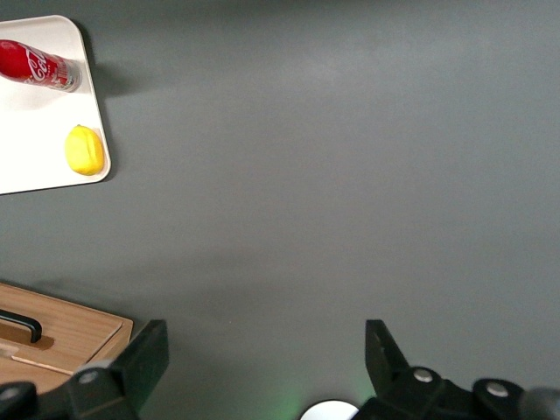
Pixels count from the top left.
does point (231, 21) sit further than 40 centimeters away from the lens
yes
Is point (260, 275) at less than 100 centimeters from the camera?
yes
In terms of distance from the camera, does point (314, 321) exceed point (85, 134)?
yes
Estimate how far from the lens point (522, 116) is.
About 55.2 centimeters.
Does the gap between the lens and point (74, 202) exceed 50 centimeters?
yes
